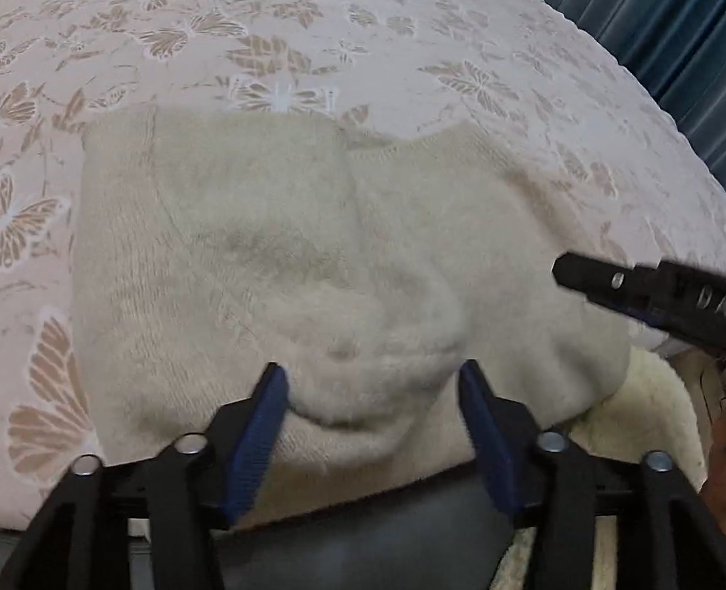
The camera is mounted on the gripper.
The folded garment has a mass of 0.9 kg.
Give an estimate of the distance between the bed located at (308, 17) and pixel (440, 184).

368 mm.

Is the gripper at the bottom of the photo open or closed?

The gripper is open, with a wide gap between its two fingers.

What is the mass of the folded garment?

The folded garment has a mass of 0.9 kg.

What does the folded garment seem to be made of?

It seems to be made of a soft, fuzzy knit fabric.

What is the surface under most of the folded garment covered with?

A pale pink, butterfly-patterned cloth

